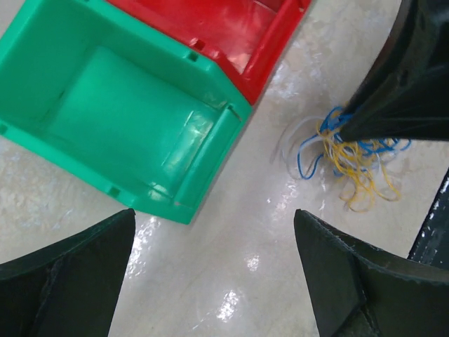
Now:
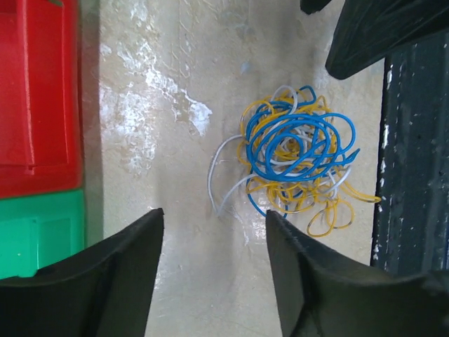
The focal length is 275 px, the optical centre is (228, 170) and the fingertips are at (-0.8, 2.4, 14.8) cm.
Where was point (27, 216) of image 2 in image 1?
[232, 101]
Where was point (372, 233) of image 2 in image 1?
[411, 250]
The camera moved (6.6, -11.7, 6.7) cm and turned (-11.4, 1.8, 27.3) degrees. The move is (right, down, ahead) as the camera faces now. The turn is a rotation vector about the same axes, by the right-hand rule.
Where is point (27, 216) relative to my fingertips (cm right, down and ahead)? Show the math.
Match in image 1: (232, 101)
Lens distortion: small
Corrected for the turn = (232, 101) rotated by (11.4, -1.8, -27.3) degrees = (176, 49)
Disparity in y = 49 - 216 = -167 px
Pixels from centre = 49 - 170 = -121 px
Depth = (focal length * move down - pixels from centre * move ahead) / disparity = (275 * (-11.7) - (-121) * 6.7) / (-167) = (-3217.5 - (-810.7)) / (-167) = -2406.8 / (-167) = 14.4 cm
Right of the camera ~ -10.8 cm
Down from the camera ~ 2.4 cm
Offset = (right, down, depth) - fingertips = (-10.8, 2.4, 14.4) - (-0.8, 2.4, 14.8) = (-10.0, 0.0, -0.4) cm
Between the fingers? no
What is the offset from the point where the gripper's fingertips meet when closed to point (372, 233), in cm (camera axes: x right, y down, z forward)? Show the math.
Match in image 1: (411, 250)
Lens distortion: small
Corrected for the turn = (411, 250) rotated by (11.4, -1.8, -27.3) degrees = (401, 107)
Disparity in y = 107 - 233 = -126 px
Pixels from centre = 107 - 170 = -63 px
Depth = (focal length * move down - pixels from centre * move ahead) / disparity = (275 * (-11.7) - (-63) * 6.7) / (-126) = (-3217.5 - (-422.1)) / (-126) = -2795.4 / (-126) = 22.2 cm
Right of the camera ~ 11.8 cm
Down from the camera ~ 5.1 cm
Offset = (right, down, depth) - fingertips = (11.8, 5.1, 22.2) - (-0.8, 2.4, 14.8) = (12.6, 2.7, 7.4) cm
Between the fingers? no
